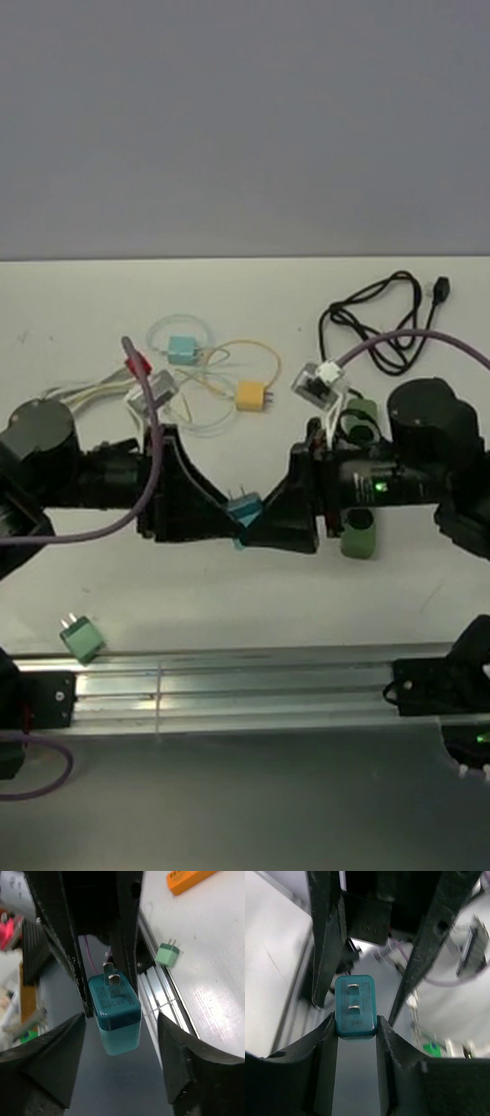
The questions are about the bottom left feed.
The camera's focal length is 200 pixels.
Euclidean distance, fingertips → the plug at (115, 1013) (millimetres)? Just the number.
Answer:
36
